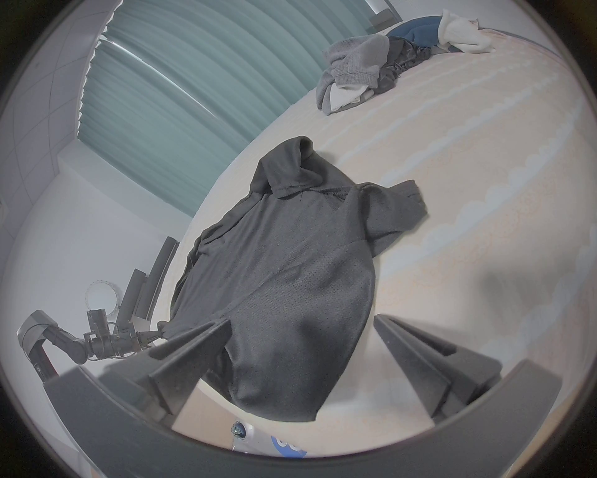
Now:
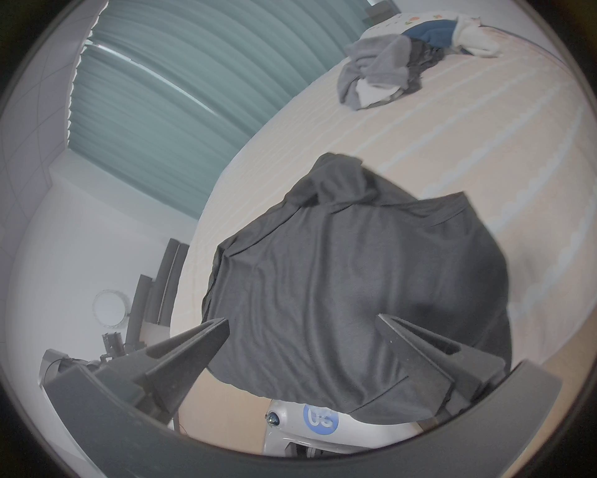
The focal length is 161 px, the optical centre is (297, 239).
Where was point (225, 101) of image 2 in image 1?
[227, 106]
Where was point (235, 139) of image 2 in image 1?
[236, 144]
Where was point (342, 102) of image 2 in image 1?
[320, 107]
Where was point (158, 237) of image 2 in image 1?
[155, 233]
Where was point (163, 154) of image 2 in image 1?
[166, 153]
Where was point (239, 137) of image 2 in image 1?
[240, 141]
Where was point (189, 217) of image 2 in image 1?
[188, 216]
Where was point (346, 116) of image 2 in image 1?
[318, 121]
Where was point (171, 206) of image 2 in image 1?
[171, 205]
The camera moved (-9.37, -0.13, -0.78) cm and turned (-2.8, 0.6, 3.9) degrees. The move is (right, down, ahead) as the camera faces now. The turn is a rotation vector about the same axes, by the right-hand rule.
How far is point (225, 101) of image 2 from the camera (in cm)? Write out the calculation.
In image 1: (227, 106)
Lens distortion: too large to triangulate
Estimated depth ≈ 111.3 cm
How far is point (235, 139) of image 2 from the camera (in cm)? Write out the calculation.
In image 1: (236, 144)
Lens distortion: too large to triangulate
Estimated depth ≈ 144.2 cm
